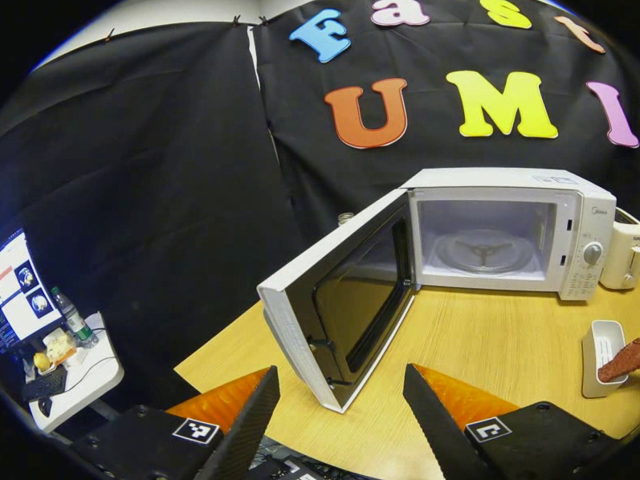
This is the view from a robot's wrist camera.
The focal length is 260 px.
How far back from the lens is the spot at x=354, y=183?
Answer: About 88.6cm
Depth of the spot at x=158, y=321 from the viewer?
Answer: About 79.8cm
Is the spot at x=340, y=102 nearer to the camera than the spot at x=515, y=134, or the other way round?
Answer: The spot at x=515, y=134
What distance separates the spot at x=208, y=354 from the camera?
Answer: About 44.7cm
How far is the spot at x=303, y=341 from me, looking through this camera?
Answer: About 21.5cm
I need to know if the spot at x=348, y=195 is closer than 200cm to the camera.
Answer: Yep
dist the spot at x=354, y=183 to the spot at x=208, y=354?
Answer: About 75.0cm
Between the spot at x=303, y=341 and the spot at x=158, y=321, how far is it?
Answer: About 87.9cm
